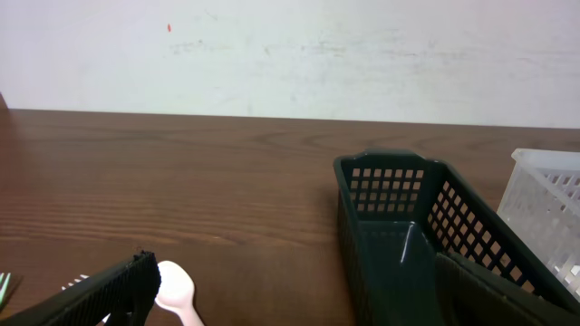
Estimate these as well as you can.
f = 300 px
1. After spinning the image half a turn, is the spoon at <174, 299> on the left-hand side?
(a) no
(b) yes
(a)
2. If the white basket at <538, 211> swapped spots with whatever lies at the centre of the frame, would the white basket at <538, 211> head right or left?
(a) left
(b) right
(a)
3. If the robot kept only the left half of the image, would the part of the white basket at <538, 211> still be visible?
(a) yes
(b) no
(b)
